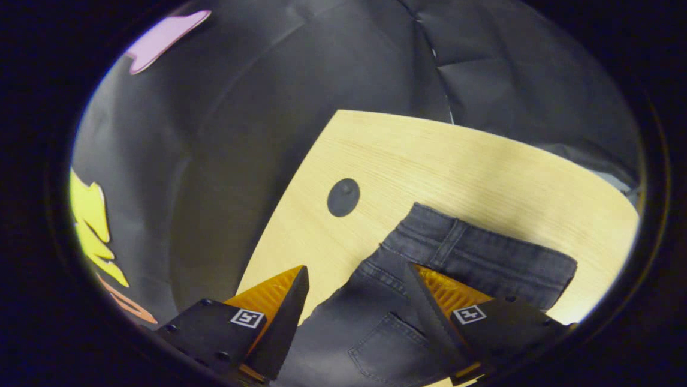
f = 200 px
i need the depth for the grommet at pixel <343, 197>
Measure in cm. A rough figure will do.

Approximately 24 cm.

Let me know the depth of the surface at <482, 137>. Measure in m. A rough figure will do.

About 0.15 m.

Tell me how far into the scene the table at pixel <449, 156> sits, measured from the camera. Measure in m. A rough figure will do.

Close to 0.17 m.

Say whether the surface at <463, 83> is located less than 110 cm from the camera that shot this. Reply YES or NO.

YES

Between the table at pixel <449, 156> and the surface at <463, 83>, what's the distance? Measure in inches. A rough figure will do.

Approximately 24 in.

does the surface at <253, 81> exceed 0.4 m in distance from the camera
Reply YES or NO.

NO

